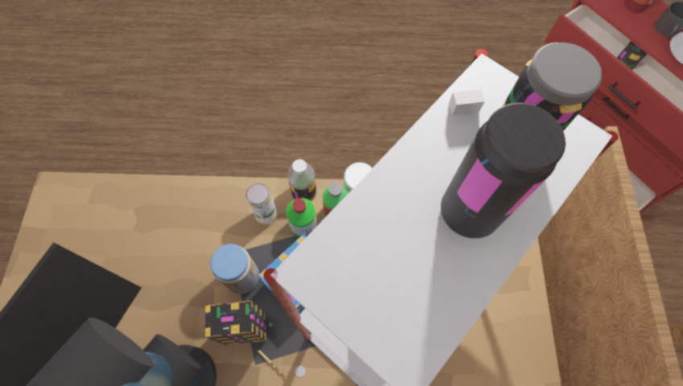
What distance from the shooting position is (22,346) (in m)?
0.68

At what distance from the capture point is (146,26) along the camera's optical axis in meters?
2.54

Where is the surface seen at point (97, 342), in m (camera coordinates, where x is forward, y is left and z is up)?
(0.533, 0.292, -0.179)

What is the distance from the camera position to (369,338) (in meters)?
0.41

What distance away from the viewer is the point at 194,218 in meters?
1.09

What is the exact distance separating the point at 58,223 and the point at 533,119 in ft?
3.69

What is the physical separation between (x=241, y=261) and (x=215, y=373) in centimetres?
24.9

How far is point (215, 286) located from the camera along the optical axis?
3.346ft

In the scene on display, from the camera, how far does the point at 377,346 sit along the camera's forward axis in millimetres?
404

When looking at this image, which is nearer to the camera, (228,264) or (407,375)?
(407,375)

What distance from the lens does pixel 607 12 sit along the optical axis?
61.91 inches

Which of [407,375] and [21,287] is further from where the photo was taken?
[21,287]

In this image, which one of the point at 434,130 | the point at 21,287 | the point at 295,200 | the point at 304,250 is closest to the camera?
the point at 304,250

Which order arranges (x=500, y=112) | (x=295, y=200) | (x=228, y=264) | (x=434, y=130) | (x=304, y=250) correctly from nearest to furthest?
(x=500, y=112), (x=304, y=250), (x=434, y=130), (x=228, y=264), (x=295, y=200)

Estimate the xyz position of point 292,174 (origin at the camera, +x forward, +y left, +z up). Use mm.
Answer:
(1001, 109, 41)

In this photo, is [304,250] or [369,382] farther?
[369,382]

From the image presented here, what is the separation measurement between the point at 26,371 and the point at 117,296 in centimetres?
19.1

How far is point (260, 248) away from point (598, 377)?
0.77 meters

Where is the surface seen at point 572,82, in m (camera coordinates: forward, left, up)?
(0.359, -0.186, 0.089)

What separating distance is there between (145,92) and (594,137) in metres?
2.33

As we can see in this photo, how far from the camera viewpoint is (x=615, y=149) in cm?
87.5

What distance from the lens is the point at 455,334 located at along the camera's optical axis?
40.9 cm

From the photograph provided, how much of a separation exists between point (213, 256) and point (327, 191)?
27.8 centimetres
